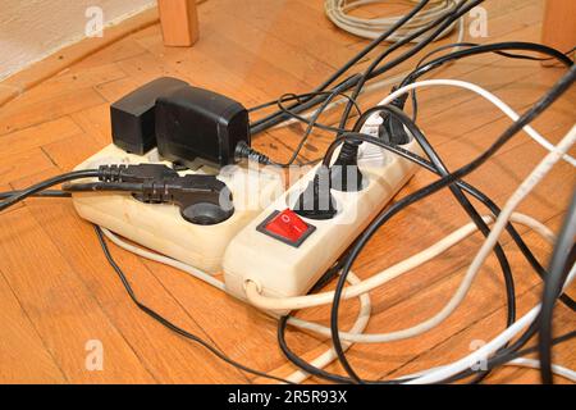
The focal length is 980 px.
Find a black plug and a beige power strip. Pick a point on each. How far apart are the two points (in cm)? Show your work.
Black plug: at (192, 197), depth ~ 74.6 cm
Beige power strip: at (170, 219), depth ~ 74.8 cm
Gap across the image ~ 2.4 cm
Depth gap = 74.8 - 74.6 = 0.2 cm
Distance = sqrt(gap across the image**2 + depth gap**2) = sqrt(2.4**2 + 0.2**2) = 2.4 cm
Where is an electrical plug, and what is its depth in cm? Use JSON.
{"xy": [318, 197], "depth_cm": 73.5}
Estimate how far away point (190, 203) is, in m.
0.749
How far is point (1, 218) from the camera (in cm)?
82.1
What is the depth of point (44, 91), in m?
1.026
